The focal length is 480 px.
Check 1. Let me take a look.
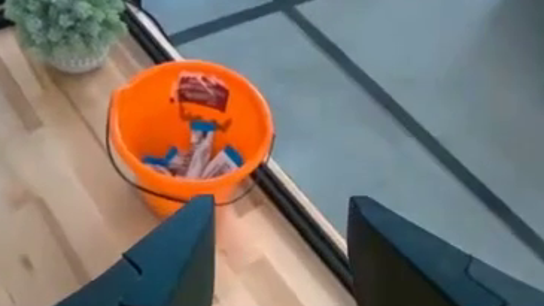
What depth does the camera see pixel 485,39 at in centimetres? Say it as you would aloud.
two hundred thirty-seven centimetres
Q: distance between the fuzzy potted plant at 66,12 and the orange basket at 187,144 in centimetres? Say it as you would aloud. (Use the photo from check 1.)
twenty-two centimetres
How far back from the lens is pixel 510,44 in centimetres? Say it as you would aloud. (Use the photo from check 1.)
two hundred thirty-eight centimetres
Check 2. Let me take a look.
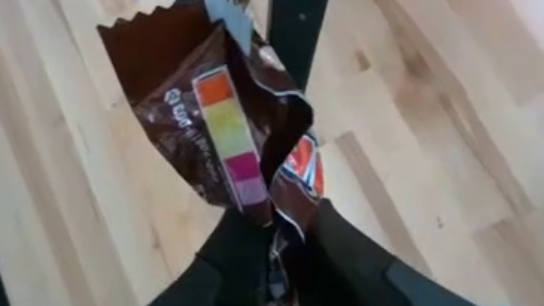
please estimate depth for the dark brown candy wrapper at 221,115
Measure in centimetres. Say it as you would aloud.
nine centimetres
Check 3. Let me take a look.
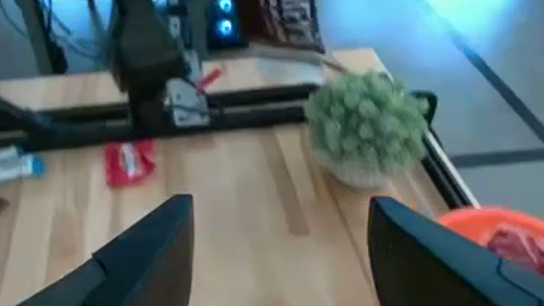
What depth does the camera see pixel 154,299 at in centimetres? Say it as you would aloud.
seven centimetres
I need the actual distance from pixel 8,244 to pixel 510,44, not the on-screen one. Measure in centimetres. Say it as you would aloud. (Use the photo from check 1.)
two hundred forty-three centimetres
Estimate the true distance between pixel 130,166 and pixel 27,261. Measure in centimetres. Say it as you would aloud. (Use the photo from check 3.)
seventeen centimetres
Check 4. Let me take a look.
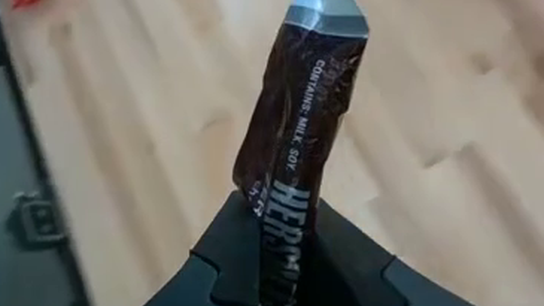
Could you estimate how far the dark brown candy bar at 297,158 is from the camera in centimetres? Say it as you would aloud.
nine centimetres
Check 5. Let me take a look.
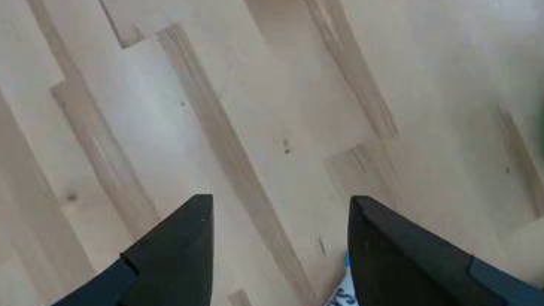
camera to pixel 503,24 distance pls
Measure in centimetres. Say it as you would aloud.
thirty-three centimetres
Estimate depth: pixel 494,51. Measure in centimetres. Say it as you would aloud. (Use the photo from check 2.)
forty-four centimetres
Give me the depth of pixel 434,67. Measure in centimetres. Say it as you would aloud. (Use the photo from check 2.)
forty-five centimetres
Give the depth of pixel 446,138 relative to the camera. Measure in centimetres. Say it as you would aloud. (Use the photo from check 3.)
two hundred three centimetres
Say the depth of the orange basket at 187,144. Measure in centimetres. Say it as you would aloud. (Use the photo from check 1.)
sixty centimetres
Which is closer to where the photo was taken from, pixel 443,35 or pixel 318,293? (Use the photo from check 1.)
pixel 318,293
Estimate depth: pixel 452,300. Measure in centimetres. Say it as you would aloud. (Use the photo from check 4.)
seven centimetres
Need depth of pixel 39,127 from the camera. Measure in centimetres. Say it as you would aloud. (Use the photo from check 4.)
fifty-seven centimetres
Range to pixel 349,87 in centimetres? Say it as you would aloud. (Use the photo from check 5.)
thirty-three centimetres
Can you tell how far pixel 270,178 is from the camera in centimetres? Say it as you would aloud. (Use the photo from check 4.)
nine centimetres
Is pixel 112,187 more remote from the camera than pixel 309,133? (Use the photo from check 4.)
yep
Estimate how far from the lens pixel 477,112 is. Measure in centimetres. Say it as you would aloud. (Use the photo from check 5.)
thirty-four centimetres
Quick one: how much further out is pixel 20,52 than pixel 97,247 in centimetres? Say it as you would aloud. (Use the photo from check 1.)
fourteen centimetres
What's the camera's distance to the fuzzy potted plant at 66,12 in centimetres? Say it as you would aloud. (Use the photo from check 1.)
fifty-eight centimetres
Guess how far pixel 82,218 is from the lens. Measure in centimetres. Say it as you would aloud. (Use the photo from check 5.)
thirty-three centimetres
